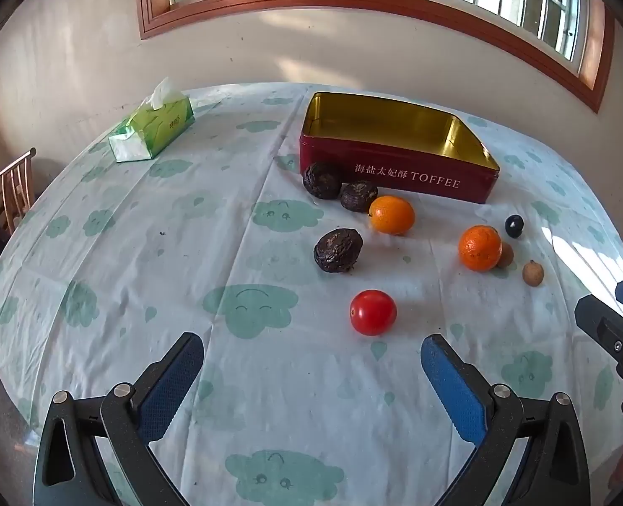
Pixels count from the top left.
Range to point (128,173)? Approximately 298 millimeters.
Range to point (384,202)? Approximately 210 millimeters.
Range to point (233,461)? Approximately 112 millimeters.
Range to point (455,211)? Approximately 253 millimeters.
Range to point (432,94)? Approximately 564 millimeters.
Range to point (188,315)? Approximately 173 millimeters.
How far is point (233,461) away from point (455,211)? Approximately 304 millimeters.
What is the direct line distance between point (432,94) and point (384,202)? Approximately 602 millimeters.
